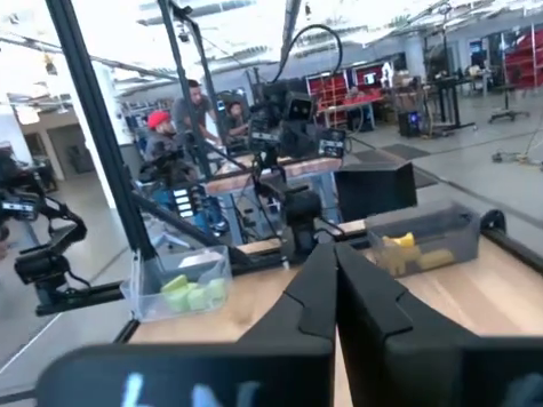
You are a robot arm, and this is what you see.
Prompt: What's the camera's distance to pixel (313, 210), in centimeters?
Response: It's 83.4 centimeters away.

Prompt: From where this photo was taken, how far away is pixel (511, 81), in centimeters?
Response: That's 487.2 centimeters.

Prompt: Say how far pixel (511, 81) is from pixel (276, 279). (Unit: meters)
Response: 5.580 meters

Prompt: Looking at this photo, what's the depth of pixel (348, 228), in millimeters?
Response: It's roughly 950 millimeters from the lens.

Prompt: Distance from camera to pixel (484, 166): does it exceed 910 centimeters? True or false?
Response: false

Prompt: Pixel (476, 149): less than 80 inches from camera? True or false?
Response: false

